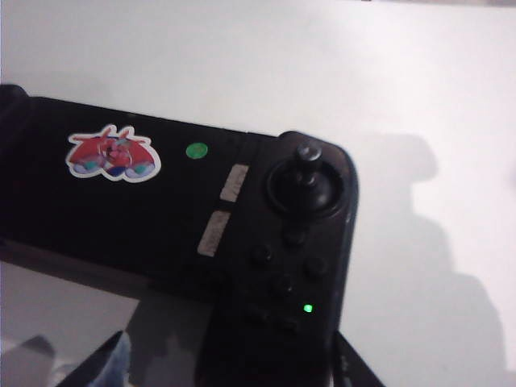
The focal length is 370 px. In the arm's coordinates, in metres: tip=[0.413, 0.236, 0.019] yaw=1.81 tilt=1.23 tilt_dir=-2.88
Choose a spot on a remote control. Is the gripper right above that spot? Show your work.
Remote control: at (235, 221)
Where the gripper would land: (235, 351)
Error right in the picture ≈ -0.003 m
Error up in the picture ≈ 0.047 m
Picture right, in the arm's axes = (cos(yaw), sin(yaw)) = (cos(1.81), sin(1.81)) = (-0.237, 0.972)
Picture up, in the arm's axes = (-sin(yaw), cos(yaw)) = (-0.972, -0.237)
Move = error right × picture right + error up × picture up = -0.003 × (-0.237, 0.972) + 0.047 × (-0.972, -0.237) = (-0.045, -0.014) m
New position = tip + move = (0.413, 0.236) + (-0.045, -0.014) = (0.368, 0.222) m
Distance to move = √((-0.045)² + (-0.014)²) = 0.047 m
Lined up (within 0.02 m)? 0.047 ≥ 0.02, so no
